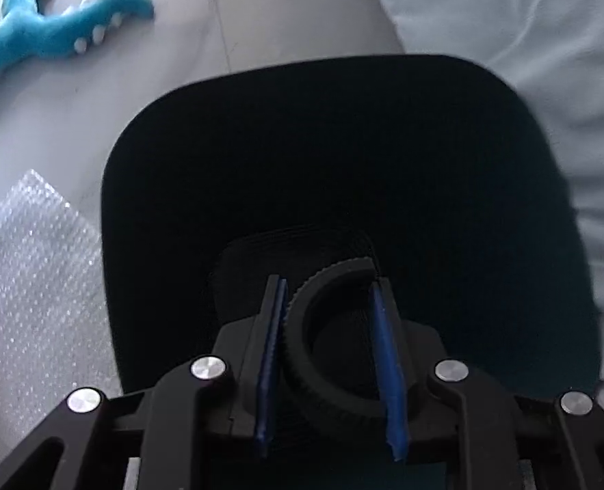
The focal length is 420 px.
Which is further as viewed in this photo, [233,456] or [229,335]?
[229,335]

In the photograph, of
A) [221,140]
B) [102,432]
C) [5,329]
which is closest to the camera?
[102,432]

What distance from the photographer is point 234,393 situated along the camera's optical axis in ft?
0.261

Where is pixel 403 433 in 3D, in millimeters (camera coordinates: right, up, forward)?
(18, -36, 72)

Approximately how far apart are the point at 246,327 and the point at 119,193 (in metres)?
0.100

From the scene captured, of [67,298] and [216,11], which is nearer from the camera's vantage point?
[67,298]

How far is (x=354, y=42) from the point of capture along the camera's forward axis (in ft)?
1.664

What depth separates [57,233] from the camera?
0.423 meters

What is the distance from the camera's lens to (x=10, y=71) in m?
0.446

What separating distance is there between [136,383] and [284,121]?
0.134m

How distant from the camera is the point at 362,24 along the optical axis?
515mm

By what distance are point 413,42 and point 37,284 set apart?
45.5cm

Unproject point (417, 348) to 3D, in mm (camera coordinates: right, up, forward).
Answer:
(26, -24, 91)

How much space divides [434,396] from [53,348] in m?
0.450

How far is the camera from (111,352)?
40.9 centimetres

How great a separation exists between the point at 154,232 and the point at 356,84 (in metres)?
0.117

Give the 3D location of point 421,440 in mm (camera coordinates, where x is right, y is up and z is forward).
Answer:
(21, -36, 69)

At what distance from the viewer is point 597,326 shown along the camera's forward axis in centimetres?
18.0

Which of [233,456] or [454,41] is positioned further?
[454,41]

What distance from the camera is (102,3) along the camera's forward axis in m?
0.438

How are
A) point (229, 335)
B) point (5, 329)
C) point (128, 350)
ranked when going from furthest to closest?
point (5, 329), point (128, 350), point (229, 335)

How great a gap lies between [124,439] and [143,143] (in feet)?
0.442

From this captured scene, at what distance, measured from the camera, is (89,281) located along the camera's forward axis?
1.370 feet
